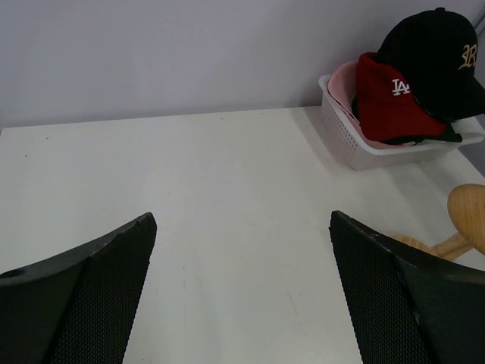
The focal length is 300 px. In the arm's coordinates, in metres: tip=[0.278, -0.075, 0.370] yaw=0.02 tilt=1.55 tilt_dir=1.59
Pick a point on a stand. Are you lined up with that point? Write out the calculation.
Stand: at (469, 221)
Where the gripper would land if lowered straight down: (210, 347)
Offset right in the image: about 0.310 m
Offset up in the image: about 0.113 m
Image right, in the arm's axes = (cos(yaw), sin(yaw)) = (cos(0.02), sin(0.02)) = (1.000, 0.020)
Image up, in the arm's axes = (-sin(yaw), cos(yaw)) = (-0.020, 1.000)
Move = offset right * image right + offset up * image up = 0.310 * (1.000, 0.020) + 0.113 * (-0.020, 1.000) = (0.308, 0.119) m
New position = tip + move = (0.278, -0.075) + (0.308, 0.119) = (0.586, 0.044) m
Distance to move = sqrt(0.308^2 + 0.119^2) = 0.330 m
Lined up (within 0.02 m)? 0.330 >= 0.02, so no
